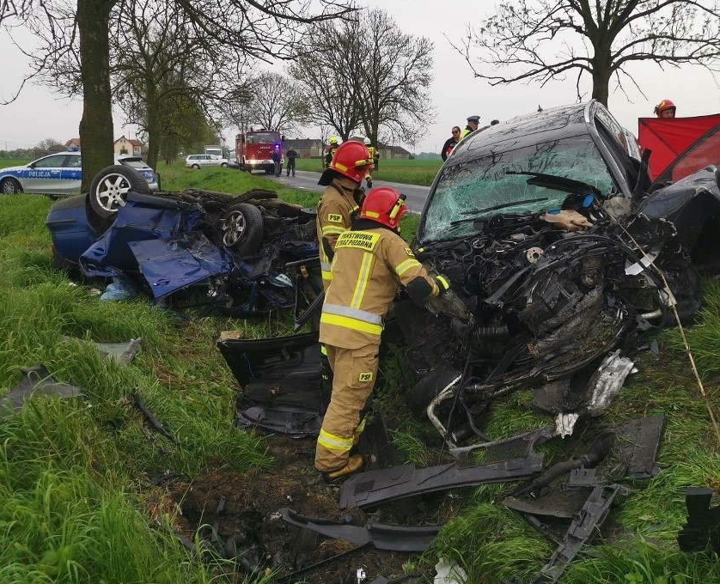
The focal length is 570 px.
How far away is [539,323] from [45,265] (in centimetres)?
587

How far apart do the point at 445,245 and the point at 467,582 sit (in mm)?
2286

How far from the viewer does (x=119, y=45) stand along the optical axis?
1311 centimetres

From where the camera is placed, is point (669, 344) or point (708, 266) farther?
point (708, 266)

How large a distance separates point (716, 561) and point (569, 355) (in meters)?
1.34

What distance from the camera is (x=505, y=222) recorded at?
385 cm

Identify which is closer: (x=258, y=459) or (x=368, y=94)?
(x=258, y=459)

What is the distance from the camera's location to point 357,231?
11.3ft

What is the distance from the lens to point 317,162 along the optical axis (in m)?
59.6

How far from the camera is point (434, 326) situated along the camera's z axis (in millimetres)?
3481

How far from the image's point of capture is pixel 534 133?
4.79 m

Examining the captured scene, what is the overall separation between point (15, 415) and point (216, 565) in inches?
48.1

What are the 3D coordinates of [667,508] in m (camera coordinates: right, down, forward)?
(1.13, 0.80, 2.10)

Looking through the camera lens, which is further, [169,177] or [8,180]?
[169,177]

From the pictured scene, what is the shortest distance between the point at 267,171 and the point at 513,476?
106 ft

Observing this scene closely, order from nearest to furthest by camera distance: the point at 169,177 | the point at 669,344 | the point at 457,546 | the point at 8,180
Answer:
the point at 457,546 < the point at 669,344 < the point at 8,180 < the point at 169,177

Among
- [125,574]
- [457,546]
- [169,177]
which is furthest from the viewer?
[169,177]

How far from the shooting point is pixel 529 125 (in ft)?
16.6

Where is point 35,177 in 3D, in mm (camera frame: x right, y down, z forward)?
(-9556, -3380, 16883)

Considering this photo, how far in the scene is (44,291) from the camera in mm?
4688

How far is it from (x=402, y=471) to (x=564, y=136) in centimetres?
304

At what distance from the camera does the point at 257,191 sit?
6.82 metres

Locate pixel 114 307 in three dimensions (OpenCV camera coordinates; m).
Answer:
(-2.21, 0.14, 5.15)
